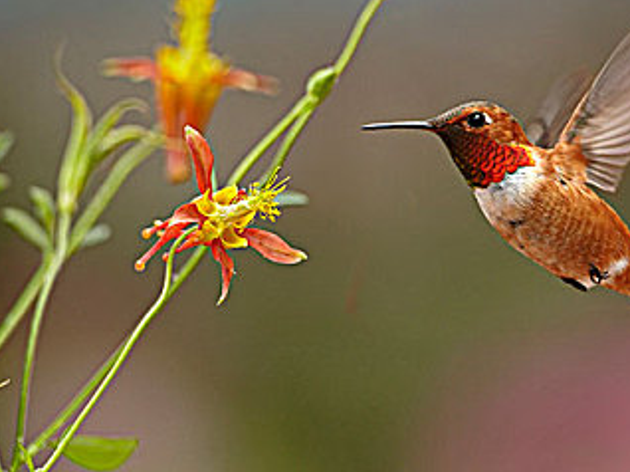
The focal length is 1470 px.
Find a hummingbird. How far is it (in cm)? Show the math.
Pixel: (569, 167)
Edge pixels: (561, 80), (585, 290)
Size in pixels = sqrt((585 - 561)**2 + (290 - 80)**2) = 211 px
Real size ~ 3.7 cm
Depth = focal length * real size / size in pixels = 1470 * 3.7 / 211 = 25.8 cm
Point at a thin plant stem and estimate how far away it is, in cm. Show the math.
Pixel: (105, 365)
Edge pixels: (30, 455), (205, 248)
Size in pixels = sqrt((205 - 30)**2 + (455 - 248)**2) = 271 px
Real size ~ 5.5 cm
Depth = focal length * real size / size in pixels = 1470 * 5.5 / 271 = 29.8 cm
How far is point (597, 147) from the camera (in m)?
0.264
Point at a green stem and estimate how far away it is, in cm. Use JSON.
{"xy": [240, 171], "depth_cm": 29.3}
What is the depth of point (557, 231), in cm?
25.0
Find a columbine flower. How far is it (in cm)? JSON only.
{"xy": [189, 76], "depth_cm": 34.0}
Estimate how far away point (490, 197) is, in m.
0.252
